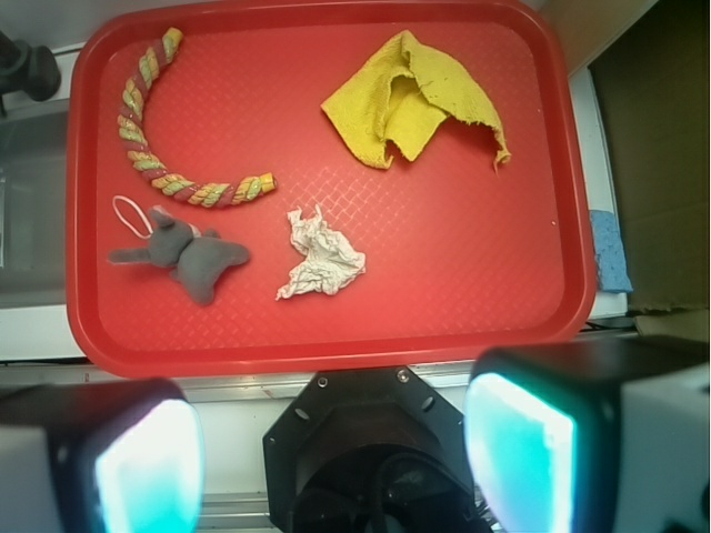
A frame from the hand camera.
(1) Less than 50 centimetres from the camera: is that where the rumpled yellow cloth at pixel (417, 101) is?
(a) No (b) Yes
Solution: (b) Yes
(2) Would the gray animal at pixel (184, 254) be more than 36 centimetres from the camera in this shot?
(a) No (b) Yes
Solution: (a) No
(3) From the camera, how far is the crumpled white paper wad at pixel (319, 257)?
(a) 5.4 centimetres (b) 15.6 centimetres (c) 9.1 centimetres (d) 26.5 centimetres
Solution: (d) 26.5 centimetres
(4) What is the true 3D distance from the crumpled white paper wad at pixel (319, 257) to the red tray at pixel (467, 299)?
(a) 12.0 centimetres (b) 5.5 centimetres
Solution: (a) 12.0 centimetres
(5) camera to the surface at (449, 214) distance pls
(a) 28.8 centimetres (b) 16.8 centimetres (c) 9.8 centimetres (d) 5.7 centimetres
Solution: (a) 28.8 centimetres
(6) Range to the red tray at pixel (467, 299)?
(a) 28.4 centimetres (b) 102.4 centimetres (c) 66.8 centimetres (d) 43.6 centimetres
Solution: (a) 28.4 centimetres
